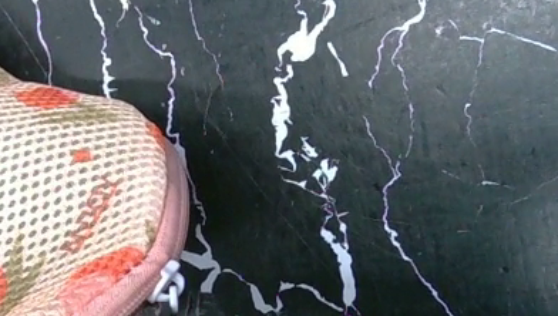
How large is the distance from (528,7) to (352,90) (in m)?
0.050

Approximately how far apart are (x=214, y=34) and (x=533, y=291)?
12.2cm

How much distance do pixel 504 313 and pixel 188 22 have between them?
132 millimetres

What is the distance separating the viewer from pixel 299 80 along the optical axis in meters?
0.195

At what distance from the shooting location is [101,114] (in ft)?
0.564

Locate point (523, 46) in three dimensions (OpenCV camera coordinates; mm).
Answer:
(63, -28, 172)

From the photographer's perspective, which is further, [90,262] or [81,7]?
[81,7]

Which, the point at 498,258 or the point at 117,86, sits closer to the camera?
the point at 498,258

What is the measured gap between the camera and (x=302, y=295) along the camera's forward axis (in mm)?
200

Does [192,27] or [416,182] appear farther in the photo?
[192,27]

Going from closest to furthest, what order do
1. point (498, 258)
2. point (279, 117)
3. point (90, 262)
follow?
point (90, 262) → point (498, 258) → point (279, 117)

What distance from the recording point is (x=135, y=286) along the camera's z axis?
13.7cm

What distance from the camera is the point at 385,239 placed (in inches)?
7.45

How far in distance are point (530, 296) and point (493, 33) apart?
7.2 centimetres

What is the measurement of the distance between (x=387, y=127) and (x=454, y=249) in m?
0.040

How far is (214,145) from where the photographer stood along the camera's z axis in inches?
8.16

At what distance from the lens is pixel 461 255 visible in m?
0.181

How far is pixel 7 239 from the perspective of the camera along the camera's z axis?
0.158 meters

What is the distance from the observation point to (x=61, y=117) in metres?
0.173

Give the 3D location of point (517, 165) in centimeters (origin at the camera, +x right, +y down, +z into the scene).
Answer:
(6.4, 0.3, 17.5)

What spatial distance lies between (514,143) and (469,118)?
0.044 ft

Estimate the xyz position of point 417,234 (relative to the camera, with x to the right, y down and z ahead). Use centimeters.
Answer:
(4.0, 2.3, 18.6)

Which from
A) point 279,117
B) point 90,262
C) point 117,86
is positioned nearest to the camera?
point 90,262
